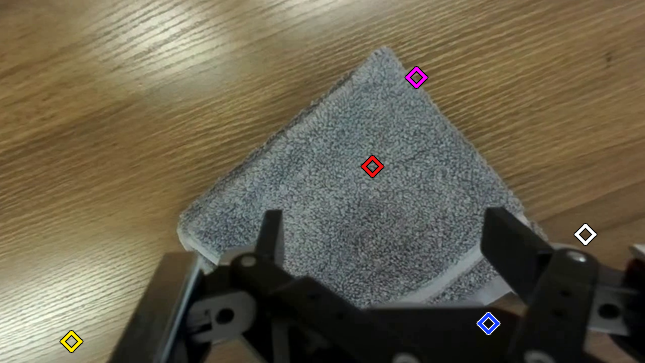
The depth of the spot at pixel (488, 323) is 9.0 centimeters.
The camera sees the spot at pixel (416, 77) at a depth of 23.2 centimeters.
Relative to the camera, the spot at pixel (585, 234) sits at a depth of 25.0 centimeters.
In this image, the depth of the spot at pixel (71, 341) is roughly 29.1 centimeters.
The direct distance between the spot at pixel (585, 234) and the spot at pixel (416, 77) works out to 15.7 centimeters.
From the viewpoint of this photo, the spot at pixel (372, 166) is 22.7 centimeters away.
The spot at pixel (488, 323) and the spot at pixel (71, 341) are 32.5 centimeters apart.
